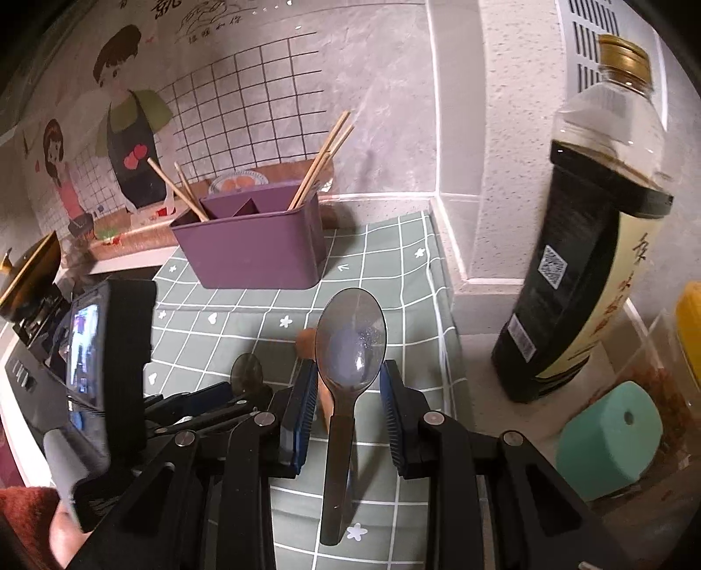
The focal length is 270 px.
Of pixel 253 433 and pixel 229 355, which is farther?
pixel 229 355

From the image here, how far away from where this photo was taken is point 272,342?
264 millimetres

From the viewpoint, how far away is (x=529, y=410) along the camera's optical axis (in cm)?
17.7

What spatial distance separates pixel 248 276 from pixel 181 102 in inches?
12.65

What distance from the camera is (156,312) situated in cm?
32.0

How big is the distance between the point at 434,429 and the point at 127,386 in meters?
0.12

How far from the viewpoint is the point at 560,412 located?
0.545 feet

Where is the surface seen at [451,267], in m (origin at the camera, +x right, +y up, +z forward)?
(0.096, 0.028, 0.241)

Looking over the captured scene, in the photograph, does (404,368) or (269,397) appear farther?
(404,368)

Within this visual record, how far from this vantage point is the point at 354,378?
117 millimetres

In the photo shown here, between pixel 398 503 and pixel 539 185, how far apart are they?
9.72 inches

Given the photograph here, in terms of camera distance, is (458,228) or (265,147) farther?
(265,147)

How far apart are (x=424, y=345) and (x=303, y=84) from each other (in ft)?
1.15

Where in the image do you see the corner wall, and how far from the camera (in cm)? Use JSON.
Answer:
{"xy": [503, 154], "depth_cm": 14.2}

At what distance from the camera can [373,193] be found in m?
0.38

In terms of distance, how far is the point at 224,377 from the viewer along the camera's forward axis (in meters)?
0.24

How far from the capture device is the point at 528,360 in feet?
0.53

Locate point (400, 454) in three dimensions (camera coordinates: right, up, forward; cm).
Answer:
(1.5, -4.8, 7.1)
